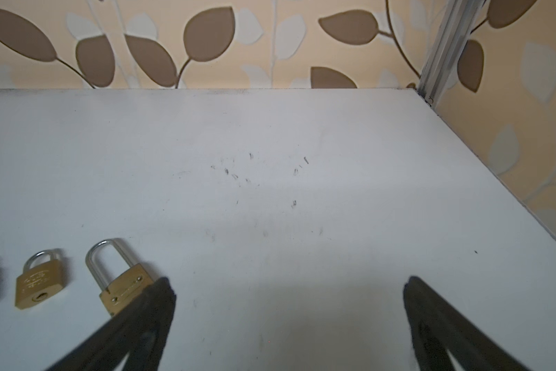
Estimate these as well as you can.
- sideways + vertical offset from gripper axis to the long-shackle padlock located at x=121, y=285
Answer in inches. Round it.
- Left 5 inches / down 3 inches
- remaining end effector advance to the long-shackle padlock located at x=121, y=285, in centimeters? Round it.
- About 5 centimeters
